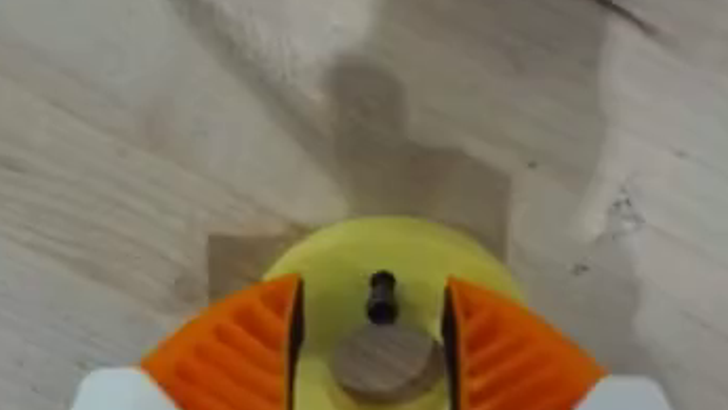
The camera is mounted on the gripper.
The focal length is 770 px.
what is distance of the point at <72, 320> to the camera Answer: 0.231 m.
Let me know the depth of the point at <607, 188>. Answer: 0.214 m.
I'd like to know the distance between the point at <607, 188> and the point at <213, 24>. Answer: 0.115 m.
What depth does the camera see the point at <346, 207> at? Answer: 0.218 m.
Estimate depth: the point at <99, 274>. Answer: 0.226 m.
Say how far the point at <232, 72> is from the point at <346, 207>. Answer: 0.048 m.
